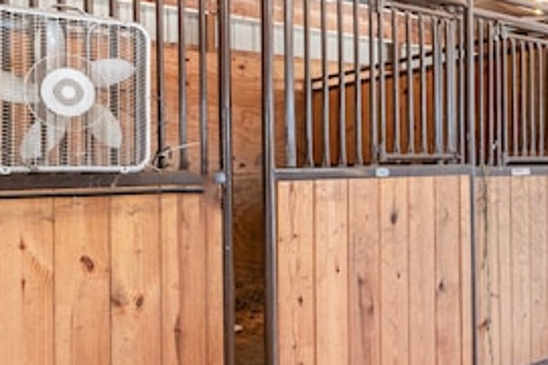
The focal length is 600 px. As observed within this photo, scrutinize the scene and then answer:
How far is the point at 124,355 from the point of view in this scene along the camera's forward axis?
222cm

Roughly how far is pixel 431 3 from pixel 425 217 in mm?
1153

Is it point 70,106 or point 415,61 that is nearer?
point 70,106

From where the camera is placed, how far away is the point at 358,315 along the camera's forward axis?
264 centimetres

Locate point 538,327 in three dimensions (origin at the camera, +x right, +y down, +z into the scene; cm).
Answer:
(155, 85, 328)

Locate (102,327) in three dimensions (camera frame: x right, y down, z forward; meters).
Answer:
(-0.55, 0.48, 2.19)

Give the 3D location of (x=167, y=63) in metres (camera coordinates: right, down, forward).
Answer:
(-0.56, -0.67, 3.54)

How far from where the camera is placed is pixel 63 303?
6.98 feet

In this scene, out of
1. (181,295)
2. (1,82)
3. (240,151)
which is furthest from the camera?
(240,151)

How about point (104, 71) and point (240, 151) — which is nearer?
point (104, 71)

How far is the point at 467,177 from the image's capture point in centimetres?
296

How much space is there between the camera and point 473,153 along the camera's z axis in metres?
2.99

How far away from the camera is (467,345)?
2.96 metres

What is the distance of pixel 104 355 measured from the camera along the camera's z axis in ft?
7.18

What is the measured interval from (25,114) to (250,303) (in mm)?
2973

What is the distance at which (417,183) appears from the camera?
280 centimetres

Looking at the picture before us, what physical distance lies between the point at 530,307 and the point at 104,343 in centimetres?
229

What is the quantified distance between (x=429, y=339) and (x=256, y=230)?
2.18 metres

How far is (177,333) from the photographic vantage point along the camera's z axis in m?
2.31

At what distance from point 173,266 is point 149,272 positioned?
0.09 metres

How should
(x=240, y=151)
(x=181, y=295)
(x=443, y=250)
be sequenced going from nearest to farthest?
1. (x=181, y=295)
2. (x=443, y=250)
3. (x=240, y=151)

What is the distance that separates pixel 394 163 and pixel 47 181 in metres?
1.59

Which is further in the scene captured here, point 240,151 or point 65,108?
point 240,151
